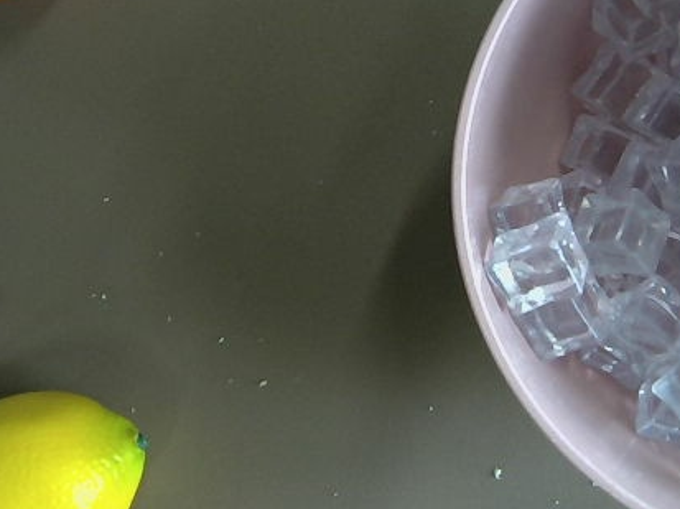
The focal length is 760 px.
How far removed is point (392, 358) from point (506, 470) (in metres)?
0.063

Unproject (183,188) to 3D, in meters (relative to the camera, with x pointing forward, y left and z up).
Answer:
(0.314, 0.064, 0.027)

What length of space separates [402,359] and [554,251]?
0.101 m

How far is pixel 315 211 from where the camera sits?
12.12 inches

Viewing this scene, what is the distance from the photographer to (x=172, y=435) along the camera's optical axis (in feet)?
1.049

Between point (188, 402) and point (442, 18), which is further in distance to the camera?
point (188, 402)

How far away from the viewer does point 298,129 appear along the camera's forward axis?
30.7 centimetres

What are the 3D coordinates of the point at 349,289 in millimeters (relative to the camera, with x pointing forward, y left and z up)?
(308, -4, -14)

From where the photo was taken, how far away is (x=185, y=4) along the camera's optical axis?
310mm

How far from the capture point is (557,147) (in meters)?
0.278

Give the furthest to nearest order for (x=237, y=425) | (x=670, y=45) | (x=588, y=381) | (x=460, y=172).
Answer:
1. (x=237, y=425)
2. (x=588, y=381)
3. (x=670, y=45)
4. (x=460, y=172)

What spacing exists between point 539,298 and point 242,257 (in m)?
0.130

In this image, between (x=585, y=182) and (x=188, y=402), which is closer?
(x=585, y=182)

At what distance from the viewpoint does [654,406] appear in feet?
0.775

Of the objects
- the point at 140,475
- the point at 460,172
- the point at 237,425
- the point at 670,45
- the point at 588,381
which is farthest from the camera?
the point at 237,425

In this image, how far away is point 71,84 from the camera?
31.8 centimetres

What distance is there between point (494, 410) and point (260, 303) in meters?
0.103

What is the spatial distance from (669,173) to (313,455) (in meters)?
0.174

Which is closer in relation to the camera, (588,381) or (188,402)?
(588,381)

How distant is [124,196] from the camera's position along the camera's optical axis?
318 mm

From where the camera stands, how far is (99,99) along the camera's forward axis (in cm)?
31.7

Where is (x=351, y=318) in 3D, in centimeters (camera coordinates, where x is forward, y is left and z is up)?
(30.8, -0.5, -2.6)

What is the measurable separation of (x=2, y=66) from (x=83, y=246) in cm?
8.2
